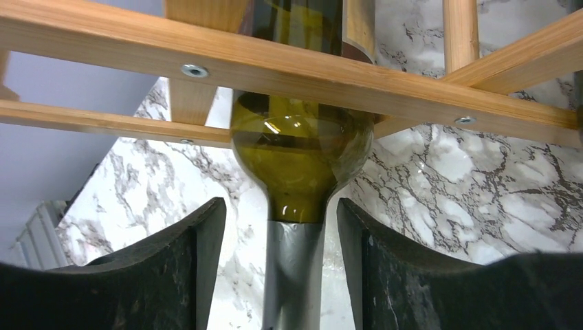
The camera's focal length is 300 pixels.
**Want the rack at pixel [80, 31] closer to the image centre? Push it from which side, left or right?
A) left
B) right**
A) left

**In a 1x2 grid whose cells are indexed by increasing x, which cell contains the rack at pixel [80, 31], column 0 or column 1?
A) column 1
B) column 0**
B) column 0

